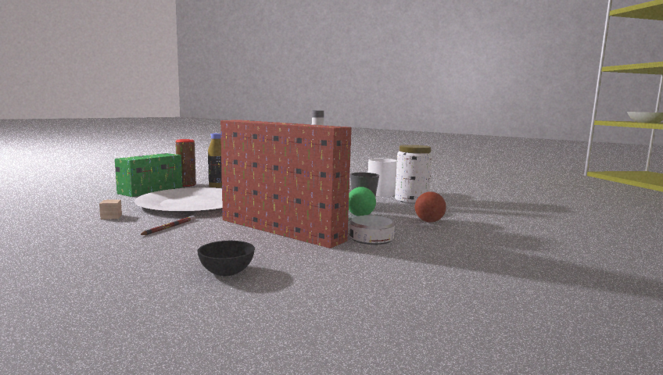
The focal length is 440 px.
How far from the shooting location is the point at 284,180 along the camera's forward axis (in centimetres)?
80.1

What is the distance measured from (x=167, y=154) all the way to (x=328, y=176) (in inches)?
26.82

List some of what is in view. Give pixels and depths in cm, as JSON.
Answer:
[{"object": "cube", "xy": [110, 209], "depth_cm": 90.1}, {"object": "pencil", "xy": [167, 226], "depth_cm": 84.8}, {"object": "mug", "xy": [385, 175], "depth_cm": 119.5}, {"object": "box", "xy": [287, 179], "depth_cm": 79.6}]

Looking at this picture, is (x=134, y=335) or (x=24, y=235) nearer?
(x=134, y=335)

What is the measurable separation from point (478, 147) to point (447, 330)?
8.062 feet

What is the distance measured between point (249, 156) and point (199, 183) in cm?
53.7

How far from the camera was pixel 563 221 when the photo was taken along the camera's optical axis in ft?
3.249

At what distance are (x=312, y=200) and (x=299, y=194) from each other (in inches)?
1.22

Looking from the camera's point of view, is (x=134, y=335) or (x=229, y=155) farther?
(x=229, y=155)

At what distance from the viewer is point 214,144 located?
1241 millimetres

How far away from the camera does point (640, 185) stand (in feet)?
4.825

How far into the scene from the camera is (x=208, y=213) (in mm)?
971

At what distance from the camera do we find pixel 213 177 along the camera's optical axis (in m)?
1.253

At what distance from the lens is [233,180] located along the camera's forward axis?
0.882 meters

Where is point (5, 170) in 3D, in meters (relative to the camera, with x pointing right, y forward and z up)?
(-1.082, 1.444, 0.056)

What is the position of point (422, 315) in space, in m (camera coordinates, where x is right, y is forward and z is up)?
(0.110, 0.528, -0.155)

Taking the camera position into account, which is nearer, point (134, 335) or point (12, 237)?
point (134, 335)

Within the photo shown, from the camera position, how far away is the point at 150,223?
2.905 ft
